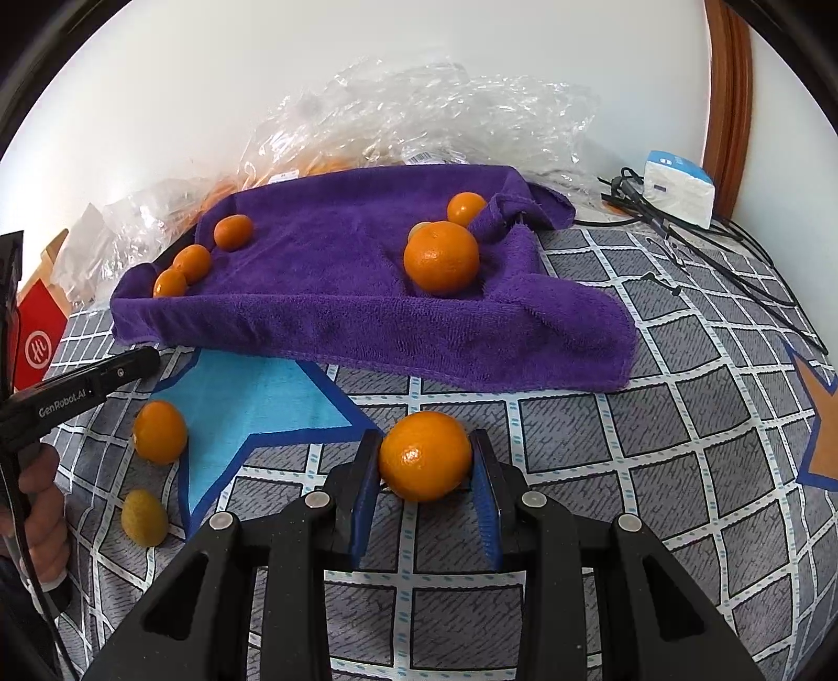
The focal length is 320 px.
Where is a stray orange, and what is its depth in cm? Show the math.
Location: (426, 452)
Endpoints: (386, 482), (464, 430)
Size in the image = sqrt((464 - 386)**2 + (482 - 430)**2) = 94 px
Real size ~ 3.1 cm
Distance from the camera = focal length * real size / size in the image = 320 * 3.1 / 94 = 10.6 cm
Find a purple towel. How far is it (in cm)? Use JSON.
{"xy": [563, 327], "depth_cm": 12.4}
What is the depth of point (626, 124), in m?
0.305
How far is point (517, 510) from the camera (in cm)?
7.4
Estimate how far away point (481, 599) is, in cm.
8.4
